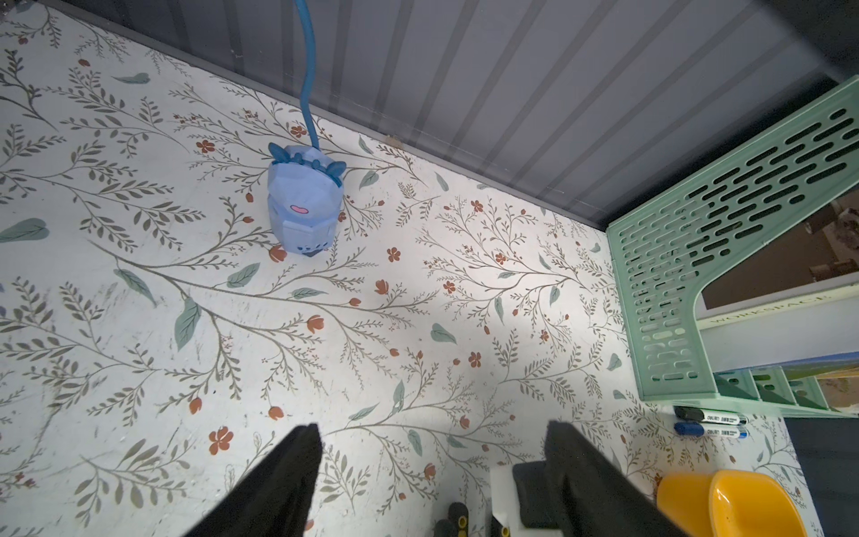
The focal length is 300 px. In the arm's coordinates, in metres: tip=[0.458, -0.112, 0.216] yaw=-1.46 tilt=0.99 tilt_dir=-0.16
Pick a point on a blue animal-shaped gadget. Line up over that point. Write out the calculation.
Blue animal-shaped gadget: pixel (305, 183)
Spot straight below the gripper: (342, 433)
Gap right in the picture ≈ -0.059 m
Gap up in the picture ≈ 0.154 m
Picture right, in the arm's axes = (cos(yaw), sin(yaw)) = (cos(-1.46), sin(-1.46)) = (0.111, -0.994)
Picture up, in the arm's axes = (-sin(yaw), cos(yaw)) = (0.994, 0.111)
Move = gap right × picture right + gap up × picture up = -0.059 × (0.111, -0.994) + 0.154 × (0.994, 0.111) = (0.147, 0.076) m
Target = tip + move = (0.458, -0.112) + (0.147, 0.076) = (0.605, -0.036) m
Length of the move = √(0.147² + 0.076²) = 0.165 m
Lined up to begin with (within 0.02 m)? 0.165 ≥ 0.02, so no
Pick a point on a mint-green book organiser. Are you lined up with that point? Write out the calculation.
Mint-green book organiser: pixel (711, 220)
Spot straight below the gripper: (342, 433)
Gap right in the picture ≈ 0.386 m
Gap up in the picture ≈ 0.212 m
Picture right, in the arm's axes = (cos(yaw), sin(yaw)) = (cos(-1.46), sin(-1.46)) = (0.111, -0.994)
Picture up, in the arm's axes = (-sin(yaw), cos(yaw)) = (0.994, 0.111)
Move = gap right × picture right + gap up × picture up = 0.386 × (0.111, -0.994) + 0.212 × (0.994, 0.111) = (0.254, -0.360) m
Target = tip + move = (0.458, -0.112) + (0.254, -0.360) = (0.712, -0.472) m
Length of the move = √(0.254² + (-0.360)²) = 0.441 m
Lined up (within 0.02 m)? 0.441 ≥ 0.02, so no
